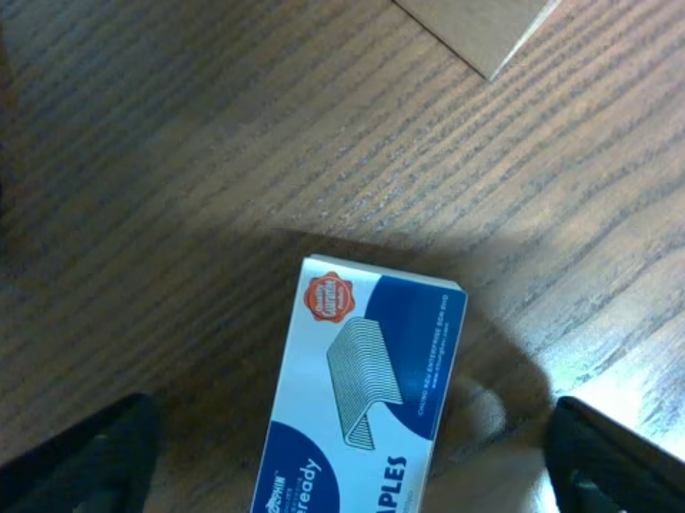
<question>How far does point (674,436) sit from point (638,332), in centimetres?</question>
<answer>2.3 centimeters</answer>
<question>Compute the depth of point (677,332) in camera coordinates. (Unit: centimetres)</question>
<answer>9.5 centimeters</answer>
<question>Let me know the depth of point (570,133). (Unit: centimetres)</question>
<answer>9.6 centimeters</answer>
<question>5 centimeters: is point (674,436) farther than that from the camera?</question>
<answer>yes</answer>
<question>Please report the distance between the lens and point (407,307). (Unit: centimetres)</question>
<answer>8.2 centimeters</answer>
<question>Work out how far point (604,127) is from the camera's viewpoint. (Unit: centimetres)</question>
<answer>9.6 centimeters</answer>
